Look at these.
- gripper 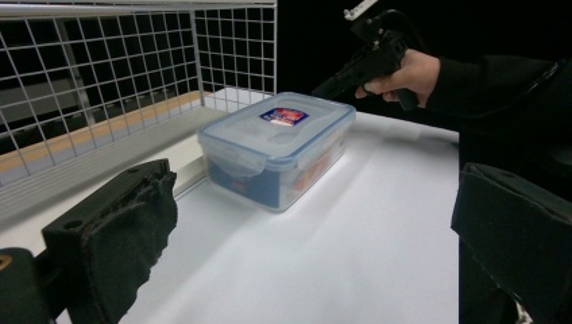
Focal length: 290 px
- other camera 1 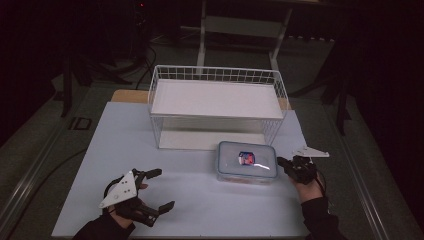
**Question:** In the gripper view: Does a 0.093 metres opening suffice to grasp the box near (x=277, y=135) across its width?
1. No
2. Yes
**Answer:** 1

